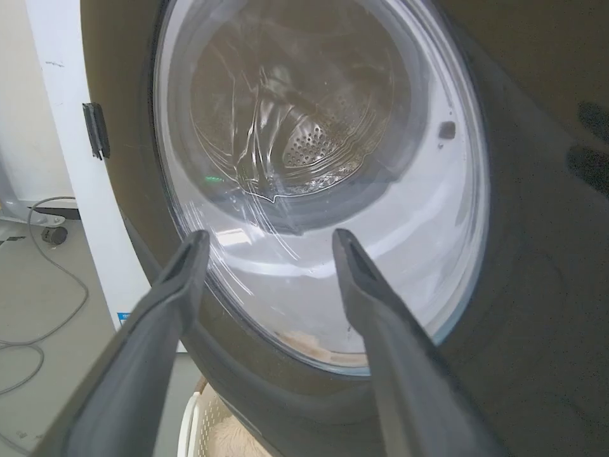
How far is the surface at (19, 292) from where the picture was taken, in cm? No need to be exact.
~70 cm

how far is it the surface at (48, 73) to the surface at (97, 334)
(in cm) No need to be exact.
~55 cm

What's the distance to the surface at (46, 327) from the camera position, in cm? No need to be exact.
~63 cm

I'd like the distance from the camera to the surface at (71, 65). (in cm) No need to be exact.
~31 cm

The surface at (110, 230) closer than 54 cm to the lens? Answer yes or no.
Yes

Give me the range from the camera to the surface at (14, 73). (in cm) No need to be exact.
~71 cm

